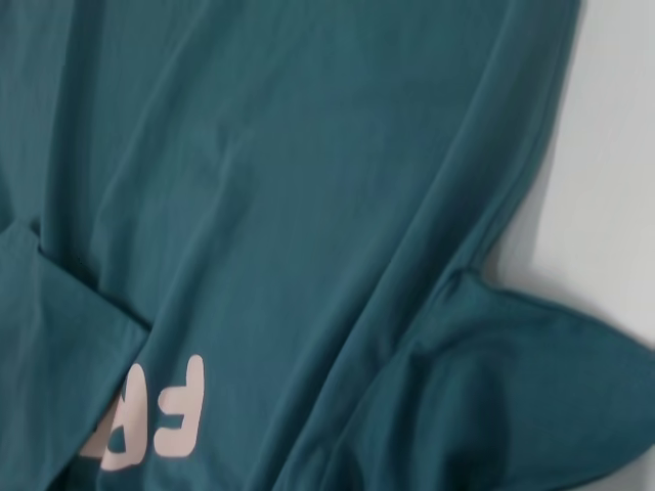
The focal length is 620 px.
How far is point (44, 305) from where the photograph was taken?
0.357 metres

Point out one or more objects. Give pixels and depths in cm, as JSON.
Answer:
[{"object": "lettering", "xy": [137, 416], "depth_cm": 31.0}, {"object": "shirt", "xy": [308, 204], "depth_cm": 28.1}]

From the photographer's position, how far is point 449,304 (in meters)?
0.226

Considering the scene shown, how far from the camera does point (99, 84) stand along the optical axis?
41.8cm

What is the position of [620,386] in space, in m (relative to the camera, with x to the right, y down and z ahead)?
(0.086, 0.042, 0.188)

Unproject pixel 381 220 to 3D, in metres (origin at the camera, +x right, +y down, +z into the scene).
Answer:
(0.019, -0.011, 0.254)

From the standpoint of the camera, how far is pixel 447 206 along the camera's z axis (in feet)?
0.754

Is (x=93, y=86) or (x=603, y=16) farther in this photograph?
(x=93, y=86)

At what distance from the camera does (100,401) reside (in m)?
0.318

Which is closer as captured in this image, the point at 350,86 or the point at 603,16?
the point at 603,16

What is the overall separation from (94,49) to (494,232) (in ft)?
1.079

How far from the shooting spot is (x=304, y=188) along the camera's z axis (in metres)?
0.285

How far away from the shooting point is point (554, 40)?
0.227 metres

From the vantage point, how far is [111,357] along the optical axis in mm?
325

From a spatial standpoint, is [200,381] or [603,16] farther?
[200,381]

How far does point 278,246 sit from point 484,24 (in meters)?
0.128

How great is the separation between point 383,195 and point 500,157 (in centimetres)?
5.2

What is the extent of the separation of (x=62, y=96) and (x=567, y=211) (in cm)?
34.6
